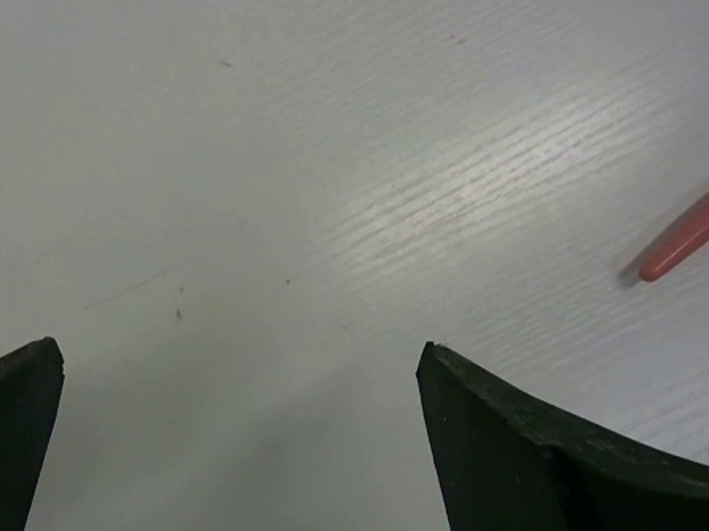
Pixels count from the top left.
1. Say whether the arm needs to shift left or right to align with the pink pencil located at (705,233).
right
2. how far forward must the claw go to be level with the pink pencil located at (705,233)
roughly 6.5 centimetres
